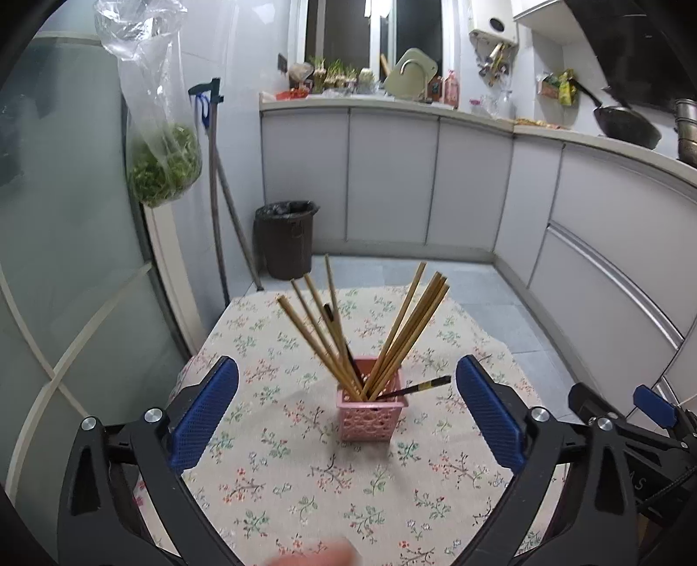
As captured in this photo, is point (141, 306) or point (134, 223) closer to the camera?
point (134, 223)

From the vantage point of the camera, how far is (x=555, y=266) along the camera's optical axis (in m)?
0.802

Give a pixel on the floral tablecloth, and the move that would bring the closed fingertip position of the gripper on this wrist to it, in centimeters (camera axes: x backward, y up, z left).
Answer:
(305,492), offset (-11.8, -21.6, 5.2)

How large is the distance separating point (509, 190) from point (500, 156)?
18.0 cm

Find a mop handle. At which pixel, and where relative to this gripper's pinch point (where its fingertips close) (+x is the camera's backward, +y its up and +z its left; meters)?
[216, 205], offset (-0.486, 0.241, 0.344)

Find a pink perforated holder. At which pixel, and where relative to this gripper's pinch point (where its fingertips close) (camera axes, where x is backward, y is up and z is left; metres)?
(370, 417), offset (-0.153, -0.119, -0.026)

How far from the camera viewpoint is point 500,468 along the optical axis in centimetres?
25.7

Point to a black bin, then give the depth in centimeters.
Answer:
(285,237), 106.2 centimeters

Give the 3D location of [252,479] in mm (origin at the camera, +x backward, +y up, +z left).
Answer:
(-255, -245, 121)

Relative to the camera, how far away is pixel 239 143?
86.0 cm

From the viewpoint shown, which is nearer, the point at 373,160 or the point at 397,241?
the point at 373,160

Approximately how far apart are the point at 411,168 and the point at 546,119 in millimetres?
1038

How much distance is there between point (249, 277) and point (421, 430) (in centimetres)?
98.2

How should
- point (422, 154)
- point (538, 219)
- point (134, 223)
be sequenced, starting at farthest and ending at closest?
point (422, 154), point (538, 219), point (134, 223)

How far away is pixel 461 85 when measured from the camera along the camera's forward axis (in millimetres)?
1289

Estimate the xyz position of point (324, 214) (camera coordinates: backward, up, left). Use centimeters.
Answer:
(-126.5, 33.8, 11.5)

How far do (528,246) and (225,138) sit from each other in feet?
4.200

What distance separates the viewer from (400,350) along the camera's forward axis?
1.011 feet

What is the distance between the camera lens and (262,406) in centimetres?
35.2

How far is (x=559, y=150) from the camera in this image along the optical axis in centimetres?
68.8

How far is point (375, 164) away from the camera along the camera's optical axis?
44.28 inches
